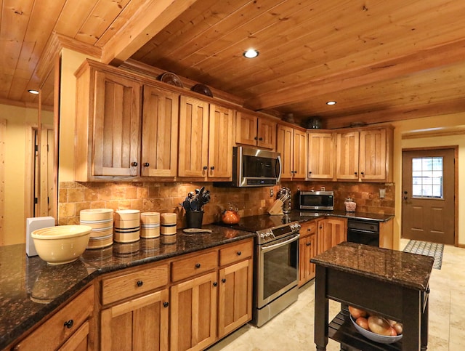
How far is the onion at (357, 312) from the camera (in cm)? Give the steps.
Edge pixels: (348, 308), (367, 314)
Physical span ≈ 13.2 cm
Span in pixels = √((367 − 348)² + (314 − 308)²) = 20 px
Focal length ≈ 260 px
Distance from the camera = focal length × physical span ÷ span in pixels = 260 × 13.2 ÷ 20 = 171.6 cm
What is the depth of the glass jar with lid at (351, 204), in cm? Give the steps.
Edge pixels: (349, 197), (349, 212)
Physical span ≈ 23.9 cm
Span in pixels = 212 − 197 = 15 px
Distance from the camera = focal length × physical span ÷ span in pixels = 260 × 23.9 ÷ 15 = 414.3 cm
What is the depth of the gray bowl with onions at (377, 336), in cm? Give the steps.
Edge pixels: (350, 318), (402, 337)
Physical span ≈ 33.6 cm
Span in pixels = √((402 − 350)² + (337 − 318)²) = 55 px
Distance from the camera = focal length × physical span ÷ span in pixels = 260 × 33.6 ÷ 55 = 158.8 cm
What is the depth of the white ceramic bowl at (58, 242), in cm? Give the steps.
Edge pixels: (31, 236), (91, 230)
Physical span ≈ 35.0 cm
Span in pixels = √((91 − 31)² + (236 − 230)²) = 60 px
Distance from the camera = focal length × physical span ÷ span in pixels = 260 × 35.0 ÷ 60 = 151.7 cm
